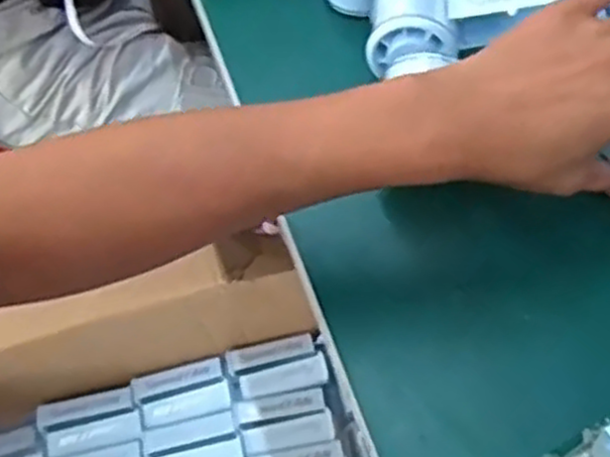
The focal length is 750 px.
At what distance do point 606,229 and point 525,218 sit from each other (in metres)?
0.050

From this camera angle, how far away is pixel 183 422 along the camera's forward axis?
0.864 metres

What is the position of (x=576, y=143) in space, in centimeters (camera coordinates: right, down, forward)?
(13.3, -4.2, 35.6)

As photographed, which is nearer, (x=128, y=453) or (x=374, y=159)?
(x=374, y=159)

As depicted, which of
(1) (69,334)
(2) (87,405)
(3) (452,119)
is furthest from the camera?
(2) (87,405)

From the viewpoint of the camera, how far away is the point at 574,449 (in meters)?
0.359

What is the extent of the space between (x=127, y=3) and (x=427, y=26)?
0.523m

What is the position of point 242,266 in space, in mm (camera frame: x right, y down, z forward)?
(-69, 44, 879)

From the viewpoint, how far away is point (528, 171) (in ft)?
1.189

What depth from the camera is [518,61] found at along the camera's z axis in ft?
1.169

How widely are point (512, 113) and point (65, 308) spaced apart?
0.567 meters

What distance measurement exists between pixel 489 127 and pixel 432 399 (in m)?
0.146

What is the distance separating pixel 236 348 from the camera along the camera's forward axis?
901 mm

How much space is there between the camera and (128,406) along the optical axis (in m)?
0.884

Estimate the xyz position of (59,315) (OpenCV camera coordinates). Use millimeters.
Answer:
(-242, 89, 790)

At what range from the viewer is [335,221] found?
453 millimetres

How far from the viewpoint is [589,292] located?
430mm

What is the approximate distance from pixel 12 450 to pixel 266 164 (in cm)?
67.4

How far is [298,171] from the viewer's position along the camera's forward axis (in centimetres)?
35.7

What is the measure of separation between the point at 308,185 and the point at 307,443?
0.526 metres

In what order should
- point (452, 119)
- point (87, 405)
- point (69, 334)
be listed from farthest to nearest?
point (87, 405) > point (69, 334) > point (452, 119)

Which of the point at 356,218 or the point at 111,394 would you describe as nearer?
the point at 356,218
